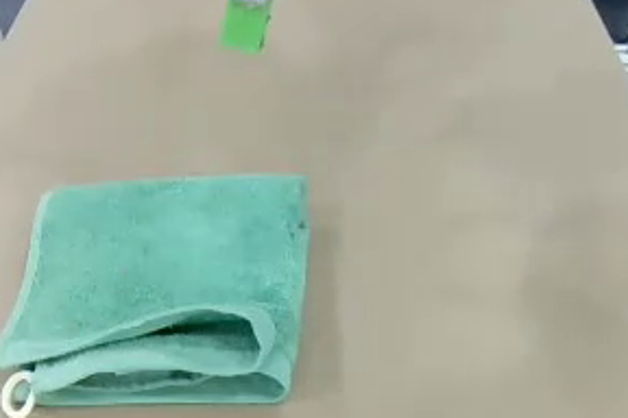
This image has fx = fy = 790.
(1) Tell me if the mint-green towel would slide into a 10 centimeters opening without touching the sides.
[A] No [B] Yes
Solution: [A]
(2) depth from camera for the mint-green towel
[A] 51 centimeters [B] 97 centimeters
Solution: [A]
